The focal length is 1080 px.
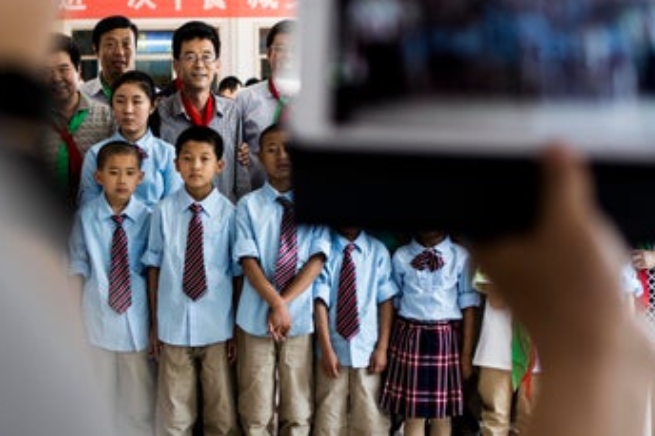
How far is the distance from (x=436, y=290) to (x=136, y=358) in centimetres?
103

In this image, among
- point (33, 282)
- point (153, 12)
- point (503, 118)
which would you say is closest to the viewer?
point (33, 282)

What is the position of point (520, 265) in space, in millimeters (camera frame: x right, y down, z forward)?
(82, 20, 475)

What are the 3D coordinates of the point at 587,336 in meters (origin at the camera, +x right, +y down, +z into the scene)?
(0.11, 0.05, 0.47)

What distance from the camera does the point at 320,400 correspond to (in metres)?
3.68

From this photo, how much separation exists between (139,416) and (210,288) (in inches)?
19.1

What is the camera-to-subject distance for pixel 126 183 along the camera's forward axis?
11.8ft

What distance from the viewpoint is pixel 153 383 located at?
370 cm

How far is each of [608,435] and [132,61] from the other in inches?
183

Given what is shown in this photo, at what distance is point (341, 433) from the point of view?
369 centimetres

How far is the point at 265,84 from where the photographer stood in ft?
15.5

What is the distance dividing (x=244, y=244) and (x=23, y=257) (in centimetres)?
325

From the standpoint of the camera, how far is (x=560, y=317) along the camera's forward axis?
471 millimetres

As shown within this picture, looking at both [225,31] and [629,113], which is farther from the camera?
[225,31]

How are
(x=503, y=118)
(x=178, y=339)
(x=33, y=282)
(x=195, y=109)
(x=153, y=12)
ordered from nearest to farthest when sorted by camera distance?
(x=33, y=282)
(x=503, y=118)
(x=178, y=339)
(x=195, y=109)
(x=153, y=12)

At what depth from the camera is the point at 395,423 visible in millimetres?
3799

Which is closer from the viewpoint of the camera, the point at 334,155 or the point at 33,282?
the point at 33,282

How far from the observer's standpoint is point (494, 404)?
3638 millimetres

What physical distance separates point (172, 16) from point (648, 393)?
42.1 feet

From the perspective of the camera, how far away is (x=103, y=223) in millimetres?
3561

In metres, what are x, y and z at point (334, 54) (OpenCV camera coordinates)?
(0.00, -0.08, 0.52)

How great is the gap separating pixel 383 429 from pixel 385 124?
3.23m

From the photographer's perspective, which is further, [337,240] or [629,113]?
[337,240]
